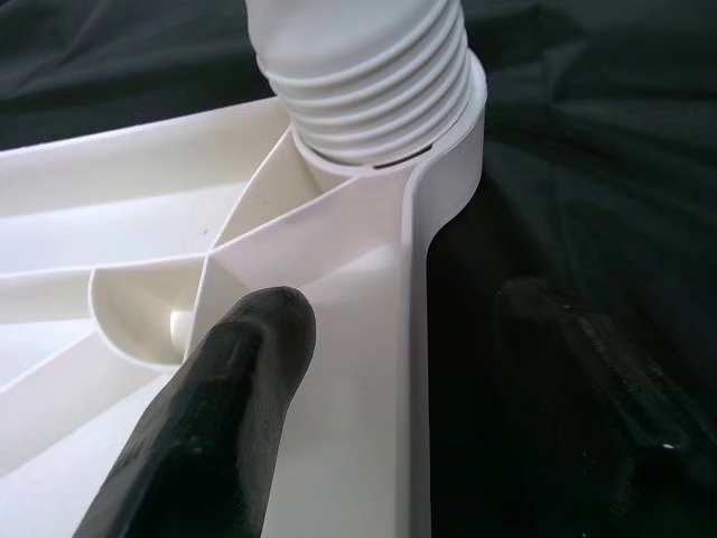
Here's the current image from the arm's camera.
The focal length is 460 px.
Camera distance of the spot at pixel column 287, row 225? roughly 11.4 cm
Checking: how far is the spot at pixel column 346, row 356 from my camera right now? roughly 9.4 cm
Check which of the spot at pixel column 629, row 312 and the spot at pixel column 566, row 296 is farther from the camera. the spot at pixel column 629, row 312
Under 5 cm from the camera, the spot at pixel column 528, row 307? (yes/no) no
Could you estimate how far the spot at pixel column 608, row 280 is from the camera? roughly 11.0 cm
